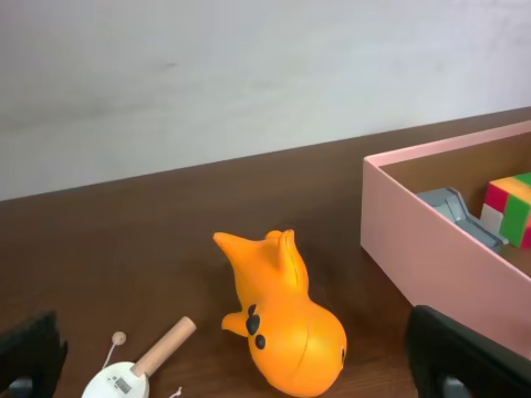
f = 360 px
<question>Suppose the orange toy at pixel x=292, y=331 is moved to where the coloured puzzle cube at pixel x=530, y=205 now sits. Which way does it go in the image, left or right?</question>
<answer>Right</answer>
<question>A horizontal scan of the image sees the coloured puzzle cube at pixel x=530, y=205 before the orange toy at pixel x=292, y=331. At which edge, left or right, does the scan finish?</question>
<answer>Left</answer>
